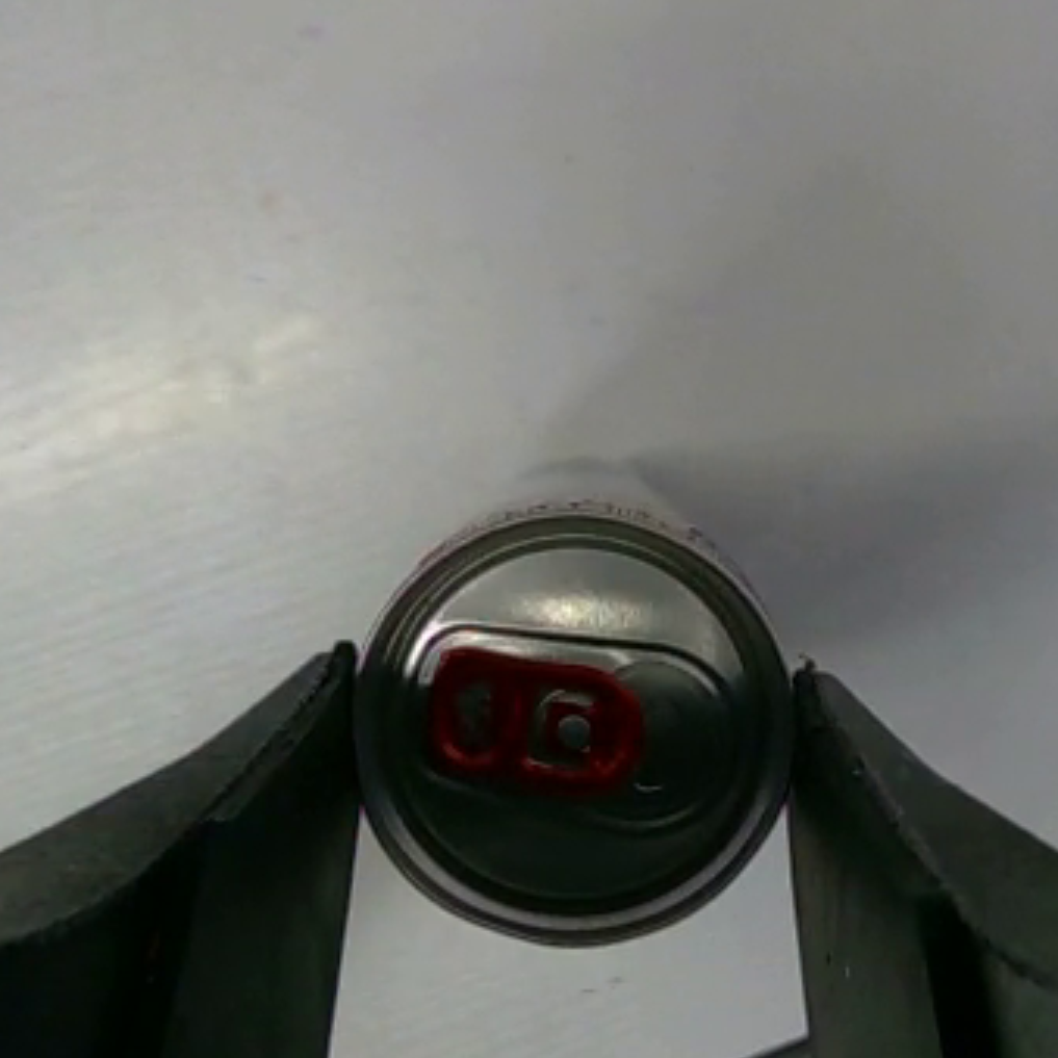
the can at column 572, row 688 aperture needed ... 5 cm
